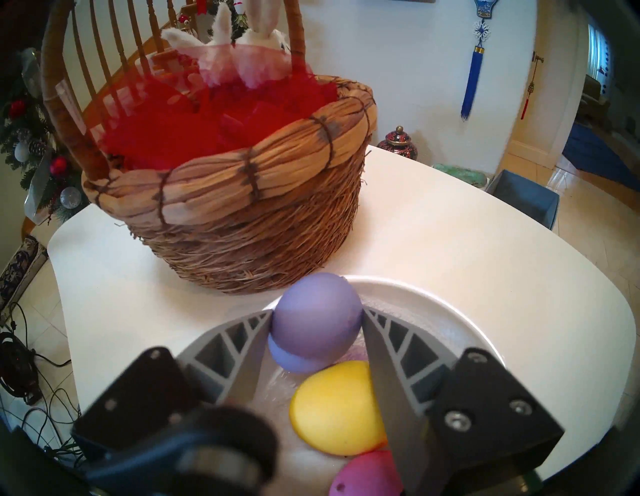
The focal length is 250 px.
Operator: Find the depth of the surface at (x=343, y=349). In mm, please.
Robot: 112 millimeters.
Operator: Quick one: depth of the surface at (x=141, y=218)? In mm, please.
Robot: 111 millimeters.
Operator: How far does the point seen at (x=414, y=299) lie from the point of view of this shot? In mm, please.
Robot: 130 millimeters.
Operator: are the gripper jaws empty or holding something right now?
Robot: Holding a purple egg
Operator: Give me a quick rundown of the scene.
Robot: A two-jawed gripper is reaching over a round white dish of colored eggs on a white table, with a purple egg between its fingertips. A wicker basket with a tall handle and red fluffy filling sits behind the dish. The background shows a wooden spindle-back chair, part of a decorated Christmas tree and a tiled floor.
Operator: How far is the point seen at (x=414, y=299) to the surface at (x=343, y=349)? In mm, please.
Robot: 49 millimeters.
